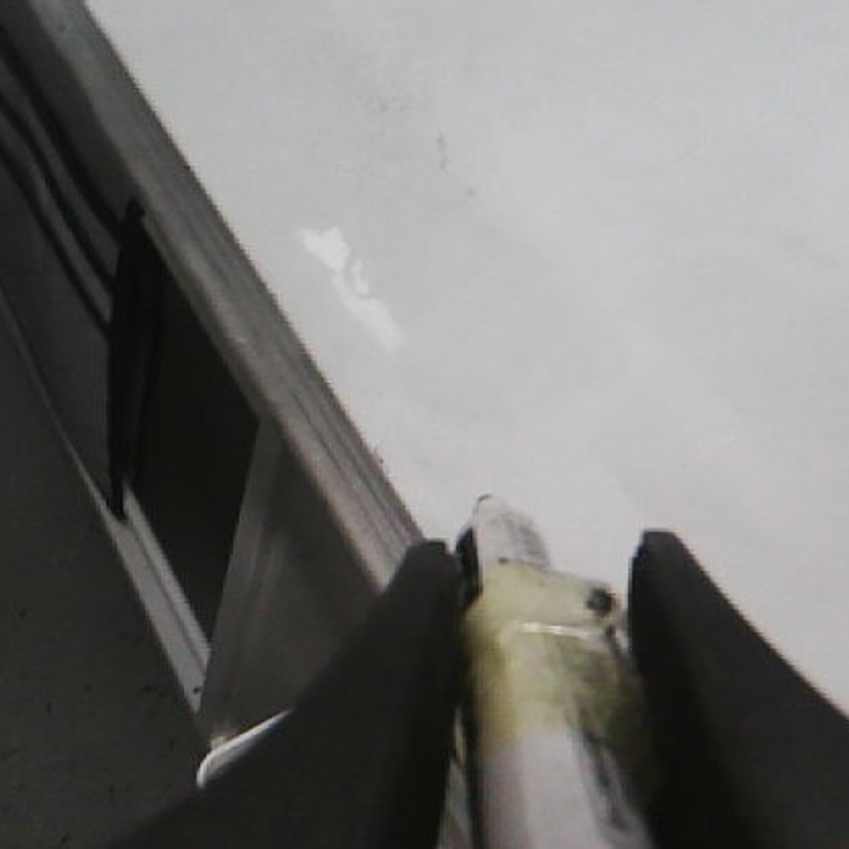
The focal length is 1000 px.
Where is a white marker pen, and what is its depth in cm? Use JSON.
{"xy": [545, 688], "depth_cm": 9.2}
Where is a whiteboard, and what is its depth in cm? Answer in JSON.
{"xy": [739, 236], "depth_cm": 27.8}
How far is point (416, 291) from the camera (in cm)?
30.2
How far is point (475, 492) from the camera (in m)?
0.279
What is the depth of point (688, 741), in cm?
8.4
